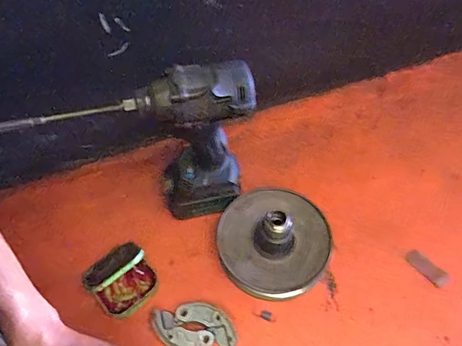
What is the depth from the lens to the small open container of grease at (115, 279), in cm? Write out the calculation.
Opposite edges: (90, 292), (141, 247)
Real span across the line of sight: about 9.0 cm
Span in pixels = sqrt((141 - 90)^2 + (292 - 247)^2) = 68 px
Focal length: about 370 px
Distance from the camera = focal length * real span / span in pixels = 370 * 9.0 / 68 = 49.0 cm
